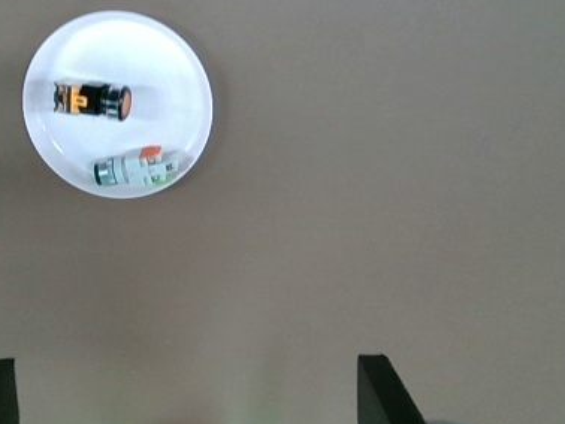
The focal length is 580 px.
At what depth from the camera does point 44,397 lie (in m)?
0.673

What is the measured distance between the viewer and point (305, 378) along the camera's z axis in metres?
0.695

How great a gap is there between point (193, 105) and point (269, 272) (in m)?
0.202

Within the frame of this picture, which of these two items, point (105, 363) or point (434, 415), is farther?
point (434, 415)

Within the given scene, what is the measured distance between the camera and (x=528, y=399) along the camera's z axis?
28.85 inches

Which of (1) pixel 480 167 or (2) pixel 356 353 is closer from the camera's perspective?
(1) pixel 480 167

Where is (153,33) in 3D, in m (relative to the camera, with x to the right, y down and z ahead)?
(-0.122, -0.168, 0.524)

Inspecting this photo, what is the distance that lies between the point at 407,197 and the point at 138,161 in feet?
0.922

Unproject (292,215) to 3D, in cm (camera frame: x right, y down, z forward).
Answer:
(0.9, 0.3, 61.8)

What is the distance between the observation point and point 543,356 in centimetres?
71.2

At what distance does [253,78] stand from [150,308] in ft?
0.911

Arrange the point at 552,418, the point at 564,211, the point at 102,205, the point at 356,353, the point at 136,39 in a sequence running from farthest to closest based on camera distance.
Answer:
1. the point at 552,418
2. the point at 356,353
3. the point at 564,211
4. the point at 102,205
5. the point at 136,39

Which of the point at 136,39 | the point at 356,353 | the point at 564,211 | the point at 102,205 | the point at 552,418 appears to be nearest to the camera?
the point at 136,39

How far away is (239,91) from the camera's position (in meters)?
0.564

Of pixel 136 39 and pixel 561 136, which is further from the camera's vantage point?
pixel 561 136

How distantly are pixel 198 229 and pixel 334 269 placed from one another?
0.154 metres

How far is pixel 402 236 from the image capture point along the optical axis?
639mm

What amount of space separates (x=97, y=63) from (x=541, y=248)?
1.662 ft

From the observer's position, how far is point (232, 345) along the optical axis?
0.669 m

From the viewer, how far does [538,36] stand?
1.881 ft

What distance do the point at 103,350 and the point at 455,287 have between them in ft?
1.309

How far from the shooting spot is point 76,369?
66.2 centimetres

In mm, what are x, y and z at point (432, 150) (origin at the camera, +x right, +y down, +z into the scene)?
(152, -65, 606)
